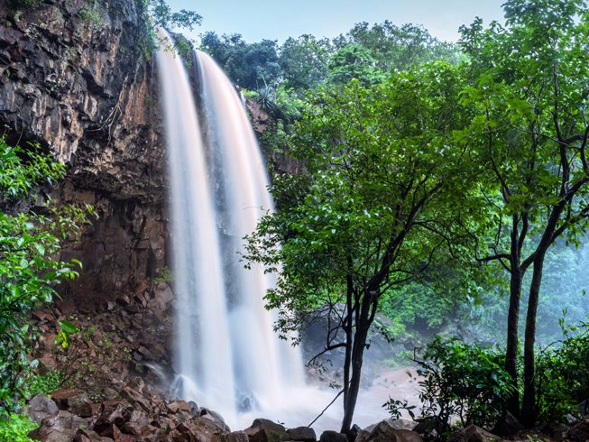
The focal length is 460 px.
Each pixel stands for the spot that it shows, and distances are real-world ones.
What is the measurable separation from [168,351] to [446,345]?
34.2 feet

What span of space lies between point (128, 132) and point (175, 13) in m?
5.29

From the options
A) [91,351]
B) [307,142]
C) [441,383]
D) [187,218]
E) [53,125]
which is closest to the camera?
[441,383]

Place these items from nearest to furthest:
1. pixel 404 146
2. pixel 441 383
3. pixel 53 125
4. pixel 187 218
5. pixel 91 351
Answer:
pixel 441 383, pixel 404 146, pixel 53 125, pixel 91 351, pixel 187 218

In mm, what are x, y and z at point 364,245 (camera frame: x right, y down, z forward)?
(1033, 361, 6610)

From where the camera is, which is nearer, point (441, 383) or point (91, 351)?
point (441, 383)

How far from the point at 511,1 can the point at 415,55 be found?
53.7ft

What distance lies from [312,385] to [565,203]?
12710mm

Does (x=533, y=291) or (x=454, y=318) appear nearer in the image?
(x=533, y=291)

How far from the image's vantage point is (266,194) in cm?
1676

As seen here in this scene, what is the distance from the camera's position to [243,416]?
12.4 m

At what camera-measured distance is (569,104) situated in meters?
5.54

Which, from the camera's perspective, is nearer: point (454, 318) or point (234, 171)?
point (234, 171)

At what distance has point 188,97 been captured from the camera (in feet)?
49.6

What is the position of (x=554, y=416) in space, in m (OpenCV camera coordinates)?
(3.12, 2.34, 5.26)

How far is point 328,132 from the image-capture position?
791cm

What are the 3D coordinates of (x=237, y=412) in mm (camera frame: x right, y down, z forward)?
(-1513, 5199, 12595)

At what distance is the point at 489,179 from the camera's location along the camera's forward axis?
6.22 meters

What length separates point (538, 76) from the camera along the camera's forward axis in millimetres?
5380

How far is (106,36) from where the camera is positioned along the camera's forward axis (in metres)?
11.0

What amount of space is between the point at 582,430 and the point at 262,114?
48.6 ft

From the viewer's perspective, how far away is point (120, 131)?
12.5 metres

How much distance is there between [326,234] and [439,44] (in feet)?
64.4
